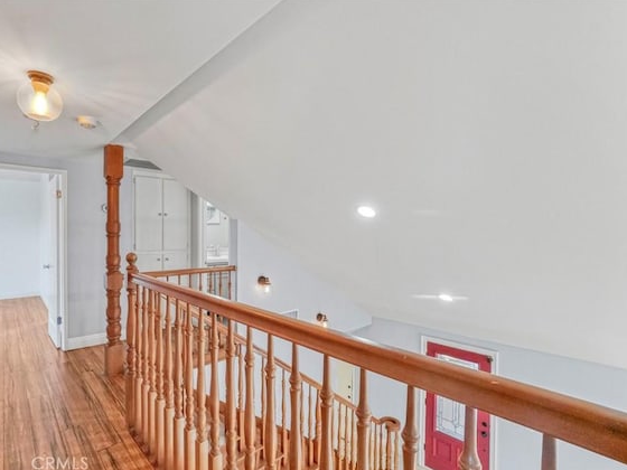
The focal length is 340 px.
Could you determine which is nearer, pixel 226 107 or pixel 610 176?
pixel 610 176

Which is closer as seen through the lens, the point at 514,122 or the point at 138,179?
the point at 514,122

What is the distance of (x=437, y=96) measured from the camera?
1601 mm

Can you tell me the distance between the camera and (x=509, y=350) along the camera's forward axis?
409 centimetres

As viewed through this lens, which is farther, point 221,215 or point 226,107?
point 221,215

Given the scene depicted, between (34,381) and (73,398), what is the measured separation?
0.60 meters

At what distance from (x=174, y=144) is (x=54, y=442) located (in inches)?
86.8

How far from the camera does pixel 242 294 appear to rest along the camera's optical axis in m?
4.27

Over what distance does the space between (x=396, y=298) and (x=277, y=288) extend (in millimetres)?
1593

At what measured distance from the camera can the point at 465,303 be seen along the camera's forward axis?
3417 millimetres

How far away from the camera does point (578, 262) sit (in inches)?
87.7

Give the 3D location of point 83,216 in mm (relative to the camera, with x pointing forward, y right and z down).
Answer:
(3577, -2499, -201)

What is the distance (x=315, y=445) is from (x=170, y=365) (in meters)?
1.43

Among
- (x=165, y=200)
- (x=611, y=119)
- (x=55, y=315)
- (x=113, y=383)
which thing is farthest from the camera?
(x=165, y=200)

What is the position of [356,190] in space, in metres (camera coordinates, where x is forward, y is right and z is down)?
(2.43, 0.30, -0.32)

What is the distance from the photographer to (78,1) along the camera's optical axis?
1175 mm

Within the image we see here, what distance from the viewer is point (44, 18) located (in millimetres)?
1250

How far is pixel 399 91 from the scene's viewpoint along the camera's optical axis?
5.37 ft

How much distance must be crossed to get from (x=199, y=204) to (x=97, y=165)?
4.62 feet

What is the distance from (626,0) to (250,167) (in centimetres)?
218

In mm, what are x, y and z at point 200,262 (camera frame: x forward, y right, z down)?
(4828, -1629, 395)

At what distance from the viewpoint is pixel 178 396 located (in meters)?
1.60

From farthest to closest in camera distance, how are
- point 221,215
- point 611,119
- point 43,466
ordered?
point 221,215 → point 43,466 → point 611,119
